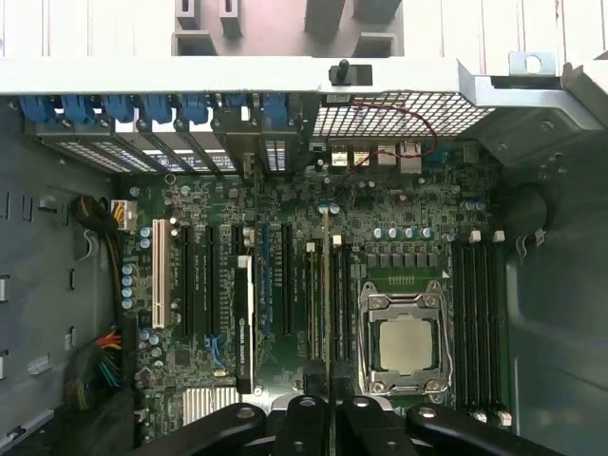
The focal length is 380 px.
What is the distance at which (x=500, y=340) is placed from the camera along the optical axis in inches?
12.48

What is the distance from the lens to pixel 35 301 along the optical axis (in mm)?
213

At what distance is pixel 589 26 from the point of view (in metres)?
0.354

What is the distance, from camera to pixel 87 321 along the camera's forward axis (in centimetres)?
26.7

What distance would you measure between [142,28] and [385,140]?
24.1 centimetres

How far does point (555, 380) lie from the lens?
10.49 inches

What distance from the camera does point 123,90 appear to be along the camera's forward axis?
16.4 cm

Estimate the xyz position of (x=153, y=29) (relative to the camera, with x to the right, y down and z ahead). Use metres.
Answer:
(-0.134, -0.183, 0.335)

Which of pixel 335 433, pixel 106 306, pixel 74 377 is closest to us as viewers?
pixel 335 433

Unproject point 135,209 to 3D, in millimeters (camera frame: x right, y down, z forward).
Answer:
(-136, -20, 306)

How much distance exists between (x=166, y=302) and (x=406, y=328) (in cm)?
19.4

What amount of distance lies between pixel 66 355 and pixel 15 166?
0.403ft

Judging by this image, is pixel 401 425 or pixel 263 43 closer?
pixel 401 425

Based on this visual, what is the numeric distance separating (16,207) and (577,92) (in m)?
0.296

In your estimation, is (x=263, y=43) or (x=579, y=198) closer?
(x=579, y=198)

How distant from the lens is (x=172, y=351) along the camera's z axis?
0.306m

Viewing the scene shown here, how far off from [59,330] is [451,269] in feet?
0.966

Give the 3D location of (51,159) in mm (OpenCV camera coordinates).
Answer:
(-154, -46, 228)

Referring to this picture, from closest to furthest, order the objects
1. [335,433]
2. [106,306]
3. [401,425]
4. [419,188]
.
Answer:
[401,425] → [335,433] → [106,306] → [419,188]

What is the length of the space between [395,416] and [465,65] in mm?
342

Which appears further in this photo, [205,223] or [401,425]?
[205,223]

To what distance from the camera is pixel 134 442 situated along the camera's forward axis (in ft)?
0.956

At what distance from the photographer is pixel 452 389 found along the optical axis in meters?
0.312
